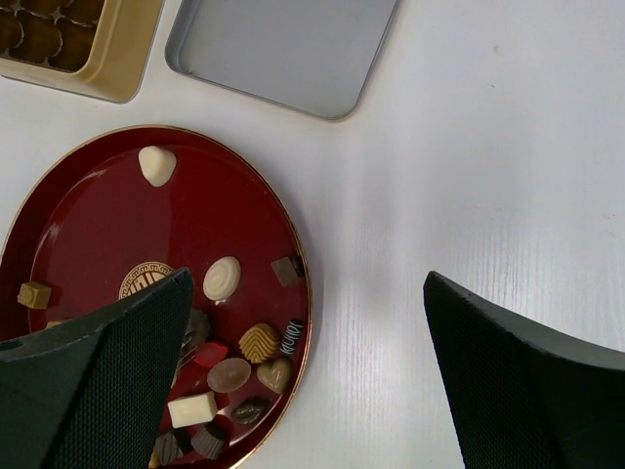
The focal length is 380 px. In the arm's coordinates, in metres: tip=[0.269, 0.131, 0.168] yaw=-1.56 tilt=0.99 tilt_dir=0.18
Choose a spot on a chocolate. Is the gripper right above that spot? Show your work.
Chocolate: pixel (255, 407)
Spot straight below the gripper: (360, 275)
Error right in the picture ≈ -0.081 m
Error up in the picture ≈ -0.104 m
Picture right, in the arm's axes = (cos(yaw), sin(yaw)) = (cos(-1.56), sin(-1.56)) = (0.011, -1.000)
Picture up, in the arm's axes = (-sin(yaw), cos(yaw)) = (1.000, 0.011)
Move = error right × picture right + error up × picture up = -0.081 × (0.011, -1.000) + (-0.104) × (1.000, 0.011) = (-0.105, 0.080) m
Target = tip + move = (0.269, 0.131) + (-0.105, 0.080) = (0.164, 0.211) m
Length of the move = √((-0.105)² + 0.080²) = 0.132 m
Lined up (within 0.02 m)? 0.132 ≥ 0.02, so no
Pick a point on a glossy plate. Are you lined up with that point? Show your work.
Glossy plate: pixel (94, 220)
Spot straight below the gripper: (360, 275)
Error right in the picture ≈ -0.248 m
Error up in the picture ≈ 0.049 m
Picture right, in the arm's axes = (cos(yaw), sin(yaw)) = (cos(-1.56), sin(-1.56)) = (0.011, -1.000)
Picture up, in the arm's axes = (-sin(yaw), cos(yaw)) = (1.000, 0.011)
Move = error right × picture right + error up × picture up = -0.248 × (0.011, -1.000) + 0.049 × (1.000, 0.011) = (0.046, 0.249) m
Target = tip + move = (0.269, 0.131) + (0.046, 0.249) = (0.315, 0.380) m
Length of the move = √(0.046² + 0.249²) = 0.253 m
Lined up (within 0.02 m)? 0.253 ≥ 0.02, so no
